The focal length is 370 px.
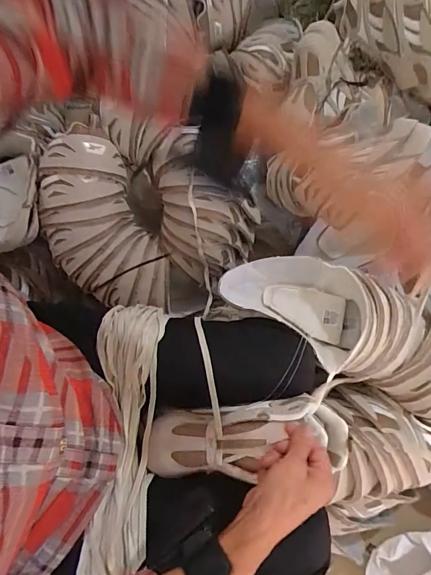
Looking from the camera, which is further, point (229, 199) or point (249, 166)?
point (249, 166)

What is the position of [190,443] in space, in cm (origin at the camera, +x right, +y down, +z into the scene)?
(-3.1, 19.0, 45.4)

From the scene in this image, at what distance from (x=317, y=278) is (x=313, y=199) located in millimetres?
216

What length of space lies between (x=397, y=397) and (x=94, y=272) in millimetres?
560

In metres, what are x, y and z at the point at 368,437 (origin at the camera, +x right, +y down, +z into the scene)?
(0.227, 0.222, 0.549)

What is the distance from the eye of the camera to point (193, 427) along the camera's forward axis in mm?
468

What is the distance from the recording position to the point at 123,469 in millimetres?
453

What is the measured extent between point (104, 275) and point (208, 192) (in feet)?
0.828

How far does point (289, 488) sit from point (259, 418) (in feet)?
0.416

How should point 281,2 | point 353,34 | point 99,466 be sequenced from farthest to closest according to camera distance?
1. point 281,2
2. point 353,34
3. point 99,466

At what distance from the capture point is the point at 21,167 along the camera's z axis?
69.1 cm

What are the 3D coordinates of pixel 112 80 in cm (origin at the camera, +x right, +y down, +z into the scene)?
(-8.0, -16.1, 28.9)

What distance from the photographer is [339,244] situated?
884mm

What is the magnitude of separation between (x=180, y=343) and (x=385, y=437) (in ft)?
1.081

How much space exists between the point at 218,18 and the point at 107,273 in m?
0.740

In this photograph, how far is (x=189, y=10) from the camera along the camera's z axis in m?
0.931

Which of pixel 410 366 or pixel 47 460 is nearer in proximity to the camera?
pixel 47 460

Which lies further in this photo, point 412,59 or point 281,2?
point 281,2

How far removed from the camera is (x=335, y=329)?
605 mm

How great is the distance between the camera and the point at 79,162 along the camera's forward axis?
63.5 cm

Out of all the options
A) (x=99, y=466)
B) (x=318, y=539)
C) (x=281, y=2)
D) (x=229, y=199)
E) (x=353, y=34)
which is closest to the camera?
(x=99, y=466)

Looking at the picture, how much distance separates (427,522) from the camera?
2.500ft

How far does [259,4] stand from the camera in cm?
99.5
